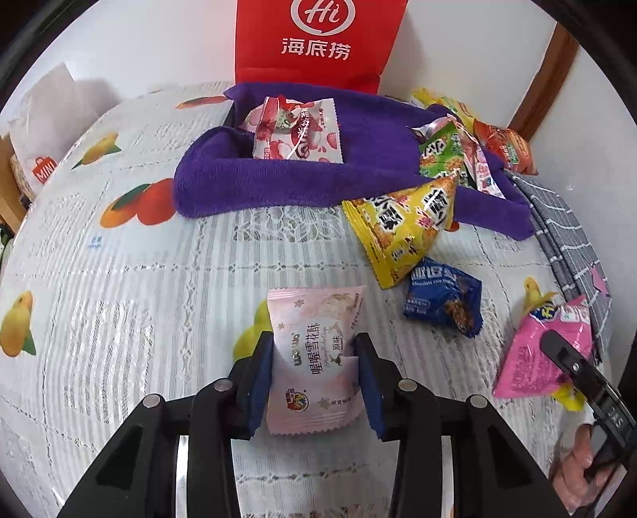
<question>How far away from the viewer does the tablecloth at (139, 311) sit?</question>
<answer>11.8 cm</answer>
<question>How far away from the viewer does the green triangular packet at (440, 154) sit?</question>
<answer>19.7 cm</answer>
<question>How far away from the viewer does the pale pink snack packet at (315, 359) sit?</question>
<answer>10.5 cm</answer>
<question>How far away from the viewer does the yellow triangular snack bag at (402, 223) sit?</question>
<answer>14.6 cm</answer>
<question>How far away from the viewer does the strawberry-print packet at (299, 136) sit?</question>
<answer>17.7 cm</answer>
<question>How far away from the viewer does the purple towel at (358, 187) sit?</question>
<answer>16.5 cm</answer>
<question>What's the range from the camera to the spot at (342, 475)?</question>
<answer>9.0 cm</answer>
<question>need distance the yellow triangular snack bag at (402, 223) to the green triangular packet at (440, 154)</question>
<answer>12.3 cm</answer>
